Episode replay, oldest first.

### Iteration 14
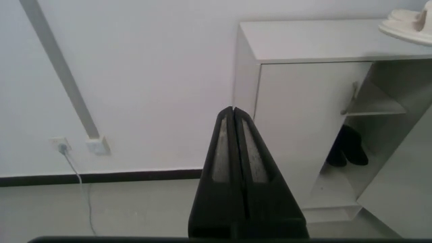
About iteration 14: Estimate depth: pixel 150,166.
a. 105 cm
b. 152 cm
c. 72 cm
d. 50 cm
a.
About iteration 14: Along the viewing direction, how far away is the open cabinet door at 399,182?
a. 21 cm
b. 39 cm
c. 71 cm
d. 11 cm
c.

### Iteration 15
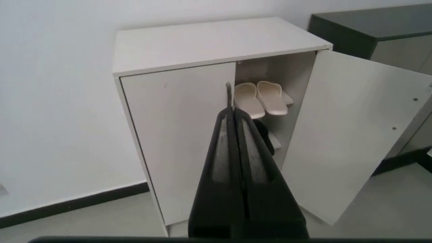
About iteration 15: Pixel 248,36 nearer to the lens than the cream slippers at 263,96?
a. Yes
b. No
a.
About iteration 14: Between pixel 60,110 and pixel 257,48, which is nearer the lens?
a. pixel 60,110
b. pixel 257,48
b.

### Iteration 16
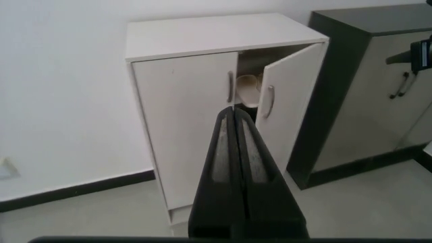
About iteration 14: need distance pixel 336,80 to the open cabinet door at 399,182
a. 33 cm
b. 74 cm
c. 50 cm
c.

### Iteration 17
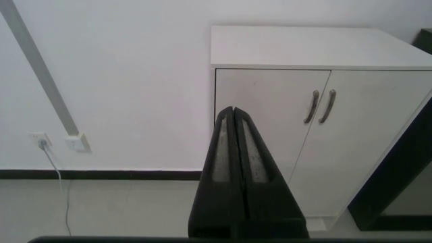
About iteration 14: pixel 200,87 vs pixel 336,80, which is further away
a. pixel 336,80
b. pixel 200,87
b.
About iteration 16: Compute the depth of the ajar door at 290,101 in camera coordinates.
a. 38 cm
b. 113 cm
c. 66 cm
c.
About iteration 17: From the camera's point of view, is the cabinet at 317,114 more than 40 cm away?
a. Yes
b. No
a.
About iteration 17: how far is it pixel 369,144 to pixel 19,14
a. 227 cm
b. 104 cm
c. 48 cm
b.
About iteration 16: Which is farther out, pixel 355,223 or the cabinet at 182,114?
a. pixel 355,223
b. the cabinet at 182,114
a.
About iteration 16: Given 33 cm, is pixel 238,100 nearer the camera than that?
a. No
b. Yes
a.
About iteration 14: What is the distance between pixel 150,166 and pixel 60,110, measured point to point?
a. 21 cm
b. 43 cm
b.
